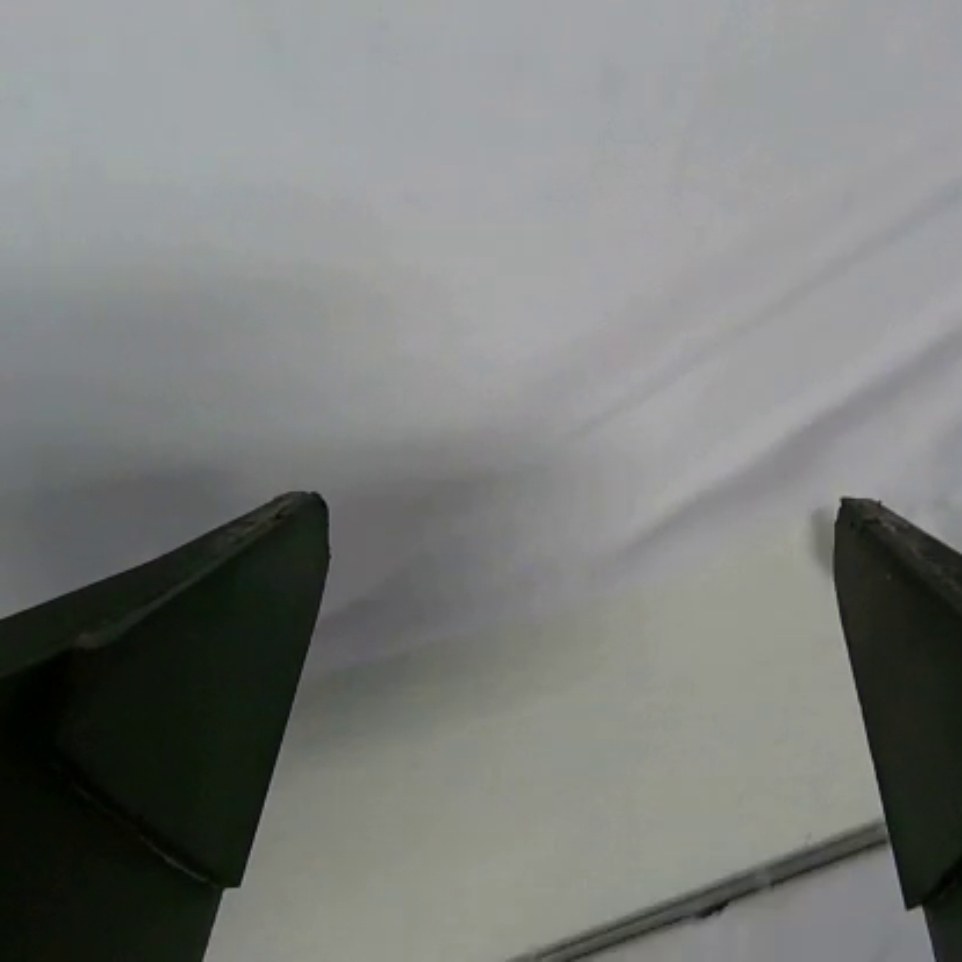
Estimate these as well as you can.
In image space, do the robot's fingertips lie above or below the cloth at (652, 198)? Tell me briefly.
The robot's fingertips appear below the cloth at (652, 198) in the frame.
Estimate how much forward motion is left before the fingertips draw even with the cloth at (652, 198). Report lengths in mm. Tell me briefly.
Close to 118 mm.
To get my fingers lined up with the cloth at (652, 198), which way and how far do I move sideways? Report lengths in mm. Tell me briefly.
Something like 16 mm to the right.
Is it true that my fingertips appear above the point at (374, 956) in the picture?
Yes.
